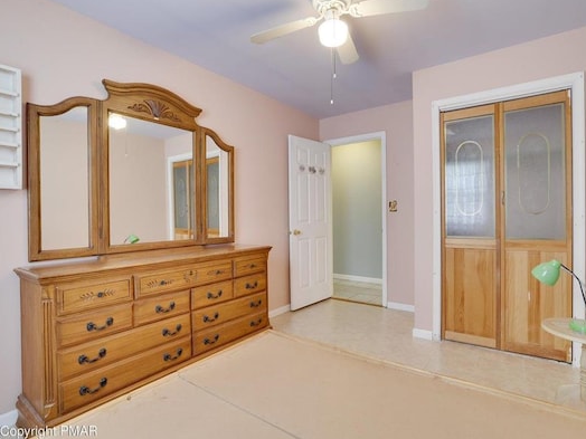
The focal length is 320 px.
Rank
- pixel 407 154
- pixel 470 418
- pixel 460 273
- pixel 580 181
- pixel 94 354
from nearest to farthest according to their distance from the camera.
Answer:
pixel 470 418, pixel 94 354, pixel 580 181, pixel 460 273, pixel 407 154

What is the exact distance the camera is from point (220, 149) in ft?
10.7

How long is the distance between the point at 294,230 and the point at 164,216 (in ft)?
5.39

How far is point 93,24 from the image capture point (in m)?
2.32

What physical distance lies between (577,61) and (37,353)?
4.00 meters

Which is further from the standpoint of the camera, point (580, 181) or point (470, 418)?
point (580, 181)

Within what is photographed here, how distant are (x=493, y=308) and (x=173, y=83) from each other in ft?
11.1

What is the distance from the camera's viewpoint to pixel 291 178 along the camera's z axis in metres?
3.97

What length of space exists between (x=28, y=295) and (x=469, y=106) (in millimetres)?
3498

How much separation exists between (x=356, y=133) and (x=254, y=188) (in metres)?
1.64

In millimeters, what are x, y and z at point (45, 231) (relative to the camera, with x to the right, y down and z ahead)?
(-1527, 74, 2111)

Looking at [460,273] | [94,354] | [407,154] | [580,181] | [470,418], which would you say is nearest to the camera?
[470,418]

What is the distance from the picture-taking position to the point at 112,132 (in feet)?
8.04

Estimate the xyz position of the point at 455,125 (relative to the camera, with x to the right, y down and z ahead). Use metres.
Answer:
(1.51, -0.87, 2.89)

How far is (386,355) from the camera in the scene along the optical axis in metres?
2.72

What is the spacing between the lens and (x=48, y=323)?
5.82 ft

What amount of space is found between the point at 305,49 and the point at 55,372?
2.72 m

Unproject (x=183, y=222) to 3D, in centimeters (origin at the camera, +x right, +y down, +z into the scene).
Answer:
(-95, 3, 293)

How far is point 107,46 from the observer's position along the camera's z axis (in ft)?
7.88

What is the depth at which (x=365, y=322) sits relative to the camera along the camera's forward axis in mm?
3585

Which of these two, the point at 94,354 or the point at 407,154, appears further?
the point at 407,154

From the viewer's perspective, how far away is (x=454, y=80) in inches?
111

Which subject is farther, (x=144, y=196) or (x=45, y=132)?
(x=144, y=196)
